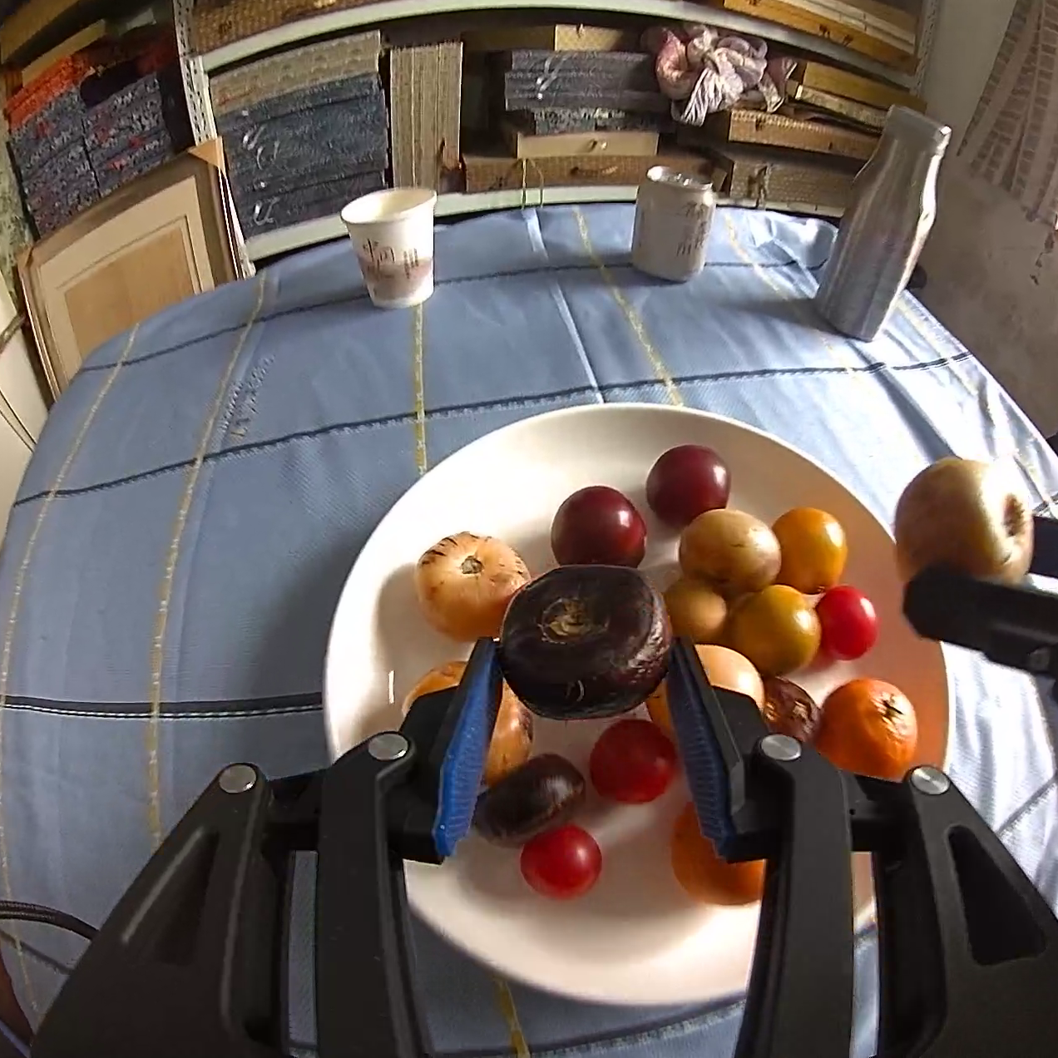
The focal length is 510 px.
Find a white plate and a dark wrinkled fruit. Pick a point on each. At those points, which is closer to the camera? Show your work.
White plate: at (391, 559), depth ≈ 19.5 cm
Dark wrinkled fruit: at (585, 642), depth ≈ 10.7 cm
Depths: 10.7 < 19.5
Closer to the camera: dark wrinkled fruit
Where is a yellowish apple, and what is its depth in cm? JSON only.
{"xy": [963, 518], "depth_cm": 9.4}
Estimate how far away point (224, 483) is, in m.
0.253
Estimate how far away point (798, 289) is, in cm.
41.7
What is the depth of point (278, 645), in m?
0.203
